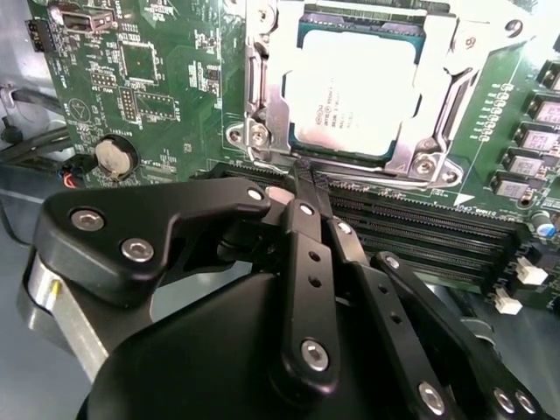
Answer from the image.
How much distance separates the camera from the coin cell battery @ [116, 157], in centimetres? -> 17.8 centimetres
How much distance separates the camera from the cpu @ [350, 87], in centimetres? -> 12.7 centimetres
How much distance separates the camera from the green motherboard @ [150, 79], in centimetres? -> 15.4 centimetres
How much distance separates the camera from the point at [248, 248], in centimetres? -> 11.0 centimetres
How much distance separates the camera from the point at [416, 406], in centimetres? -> 6.1 centimetres
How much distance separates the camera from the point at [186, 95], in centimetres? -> 15.4 centimetres
